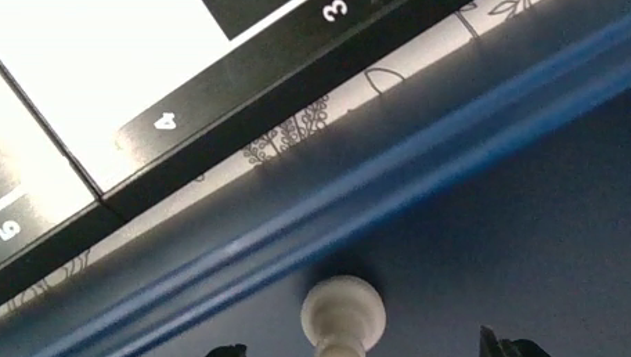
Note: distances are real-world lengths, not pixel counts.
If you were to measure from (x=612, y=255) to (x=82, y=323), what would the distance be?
9.2 centimetres

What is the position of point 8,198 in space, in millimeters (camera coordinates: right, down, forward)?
(-50, 3, 102)

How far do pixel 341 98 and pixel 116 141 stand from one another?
3.9 centimetres

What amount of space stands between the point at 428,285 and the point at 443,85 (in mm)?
52

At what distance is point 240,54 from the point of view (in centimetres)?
9.2

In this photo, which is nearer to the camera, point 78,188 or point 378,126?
point 378,126

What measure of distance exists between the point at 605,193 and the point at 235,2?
7.4 cm

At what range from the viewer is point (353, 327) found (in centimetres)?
10.7

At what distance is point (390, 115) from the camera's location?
7.8cm

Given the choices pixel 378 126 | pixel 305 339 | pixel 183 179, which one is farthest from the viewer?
pixel 305 339

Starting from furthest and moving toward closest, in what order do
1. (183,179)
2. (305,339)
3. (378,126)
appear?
(305,339) > (183,179) > (378,126)

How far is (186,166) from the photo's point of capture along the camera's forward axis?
0.098 metres

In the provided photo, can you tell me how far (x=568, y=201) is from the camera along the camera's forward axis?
10.7cm

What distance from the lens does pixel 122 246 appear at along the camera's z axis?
111 mm

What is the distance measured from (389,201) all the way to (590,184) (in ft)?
0.231

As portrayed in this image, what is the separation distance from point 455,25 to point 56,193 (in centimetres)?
7.3

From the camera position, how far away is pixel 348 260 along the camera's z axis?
115 mm

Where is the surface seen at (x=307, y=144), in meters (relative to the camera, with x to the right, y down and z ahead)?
(-0.001, -0.006, 0.103)

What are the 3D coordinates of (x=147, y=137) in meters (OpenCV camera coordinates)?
(-0.027, -0.007, 0.097)

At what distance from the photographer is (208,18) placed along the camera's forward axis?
91 millimetres

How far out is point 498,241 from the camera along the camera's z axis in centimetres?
11.1

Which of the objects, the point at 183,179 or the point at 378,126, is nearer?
the point at 378,126
